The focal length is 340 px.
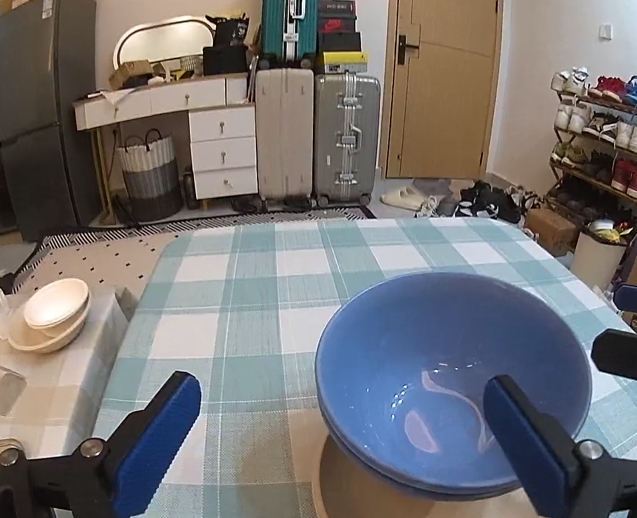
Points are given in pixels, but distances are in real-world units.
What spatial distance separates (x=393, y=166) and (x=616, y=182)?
2.027 m

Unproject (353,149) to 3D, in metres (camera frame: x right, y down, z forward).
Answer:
(0.237, -0.769, 2.316)

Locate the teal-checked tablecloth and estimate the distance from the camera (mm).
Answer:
[249, 282], 586 mm

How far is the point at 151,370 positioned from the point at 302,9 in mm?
2313

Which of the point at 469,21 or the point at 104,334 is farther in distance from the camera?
the point at 469,21

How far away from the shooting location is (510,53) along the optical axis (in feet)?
8.487

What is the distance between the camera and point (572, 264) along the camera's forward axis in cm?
159.6

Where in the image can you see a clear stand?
(0,384)

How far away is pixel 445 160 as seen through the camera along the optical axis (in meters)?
3.176

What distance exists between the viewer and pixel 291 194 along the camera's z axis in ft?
7.965

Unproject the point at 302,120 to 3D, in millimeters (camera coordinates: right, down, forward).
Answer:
(-115, -927, 2168)

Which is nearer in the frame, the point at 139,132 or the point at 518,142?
the point at 139,132

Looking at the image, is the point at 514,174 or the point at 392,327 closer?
the point at 392,327

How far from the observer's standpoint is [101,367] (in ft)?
1.885

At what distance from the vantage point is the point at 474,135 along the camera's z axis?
3077mm

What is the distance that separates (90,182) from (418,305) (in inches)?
109.22

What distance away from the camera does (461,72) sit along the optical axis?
2725 millimetres

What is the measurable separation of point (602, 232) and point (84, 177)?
11.191 feet

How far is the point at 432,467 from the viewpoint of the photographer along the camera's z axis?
22.0cm
